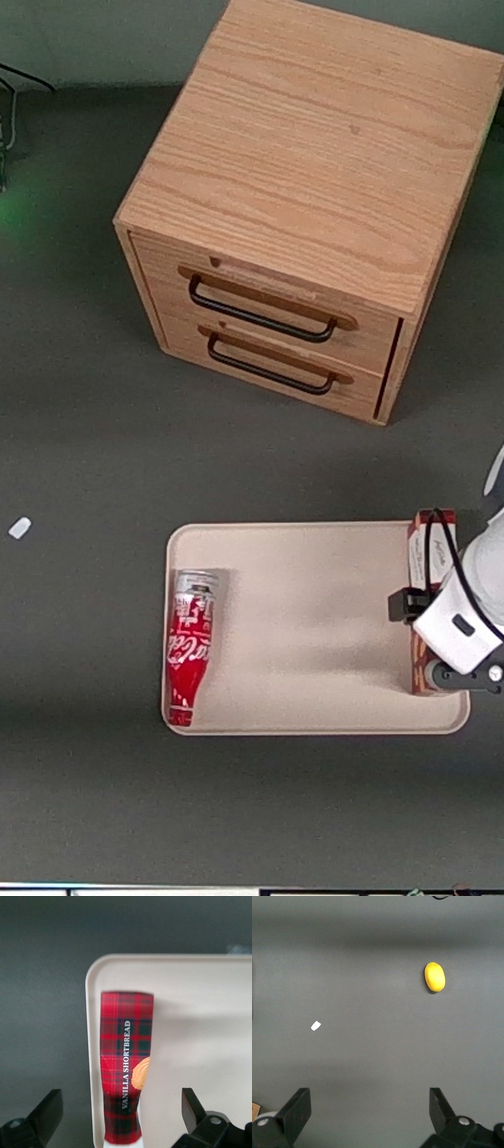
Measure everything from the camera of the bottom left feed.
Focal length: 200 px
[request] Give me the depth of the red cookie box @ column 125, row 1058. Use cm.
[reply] 15.3 cm.
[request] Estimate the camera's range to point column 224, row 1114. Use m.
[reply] 0.271 m.
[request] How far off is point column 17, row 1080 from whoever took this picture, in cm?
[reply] 25.6 cm.
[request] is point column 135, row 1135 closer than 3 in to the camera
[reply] No.
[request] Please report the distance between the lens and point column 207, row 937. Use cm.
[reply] 24.7 cm.
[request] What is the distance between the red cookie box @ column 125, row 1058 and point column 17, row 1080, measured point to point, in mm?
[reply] 175 mm.
